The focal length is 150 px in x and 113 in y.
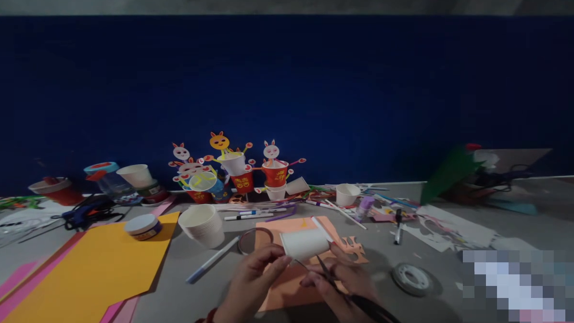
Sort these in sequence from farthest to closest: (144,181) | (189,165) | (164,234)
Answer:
1. (144,181)
2. (164,234)
3. (189,165)

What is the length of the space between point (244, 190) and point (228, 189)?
0.05 m

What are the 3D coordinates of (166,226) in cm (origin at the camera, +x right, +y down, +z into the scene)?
(-33.0, 23.5, 41.8)

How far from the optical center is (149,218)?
0.38 meters

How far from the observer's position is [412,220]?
42.7 cm

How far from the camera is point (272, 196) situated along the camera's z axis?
0.48 m

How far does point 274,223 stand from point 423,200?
485 millimetres

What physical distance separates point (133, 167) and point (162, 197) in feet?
0.50

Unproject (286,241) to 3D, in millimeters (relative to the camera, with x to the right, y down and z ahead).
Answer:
(-1, 182, 262)

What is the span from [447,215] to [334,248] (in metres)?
0.41

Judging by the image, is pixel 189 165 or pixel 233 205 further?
pixel 233 205

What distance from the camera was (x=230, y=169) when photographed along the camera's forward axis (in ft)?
1.41

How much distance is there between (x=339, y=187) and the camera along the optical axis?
19.03 inches

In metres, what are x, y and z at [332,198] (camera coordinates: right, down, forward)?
(0.154, 0.169, 0.525)

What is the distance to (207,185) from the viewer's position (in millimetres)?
439

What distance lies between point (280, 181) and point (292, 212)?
13.2 cm

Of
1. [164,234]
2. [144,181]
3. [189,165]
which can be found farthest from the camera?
[144,181]

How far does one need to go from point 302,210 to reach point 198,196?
1.093 feet

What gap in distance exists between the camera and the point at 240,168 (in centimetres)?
43.9

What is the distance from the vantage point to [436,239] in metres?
0.37

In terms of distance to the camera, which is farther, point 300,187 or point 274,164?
point 300,187

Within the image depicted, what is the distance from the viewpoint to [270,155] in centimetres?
44.0

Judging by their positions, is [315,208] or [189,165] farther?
[315,208]
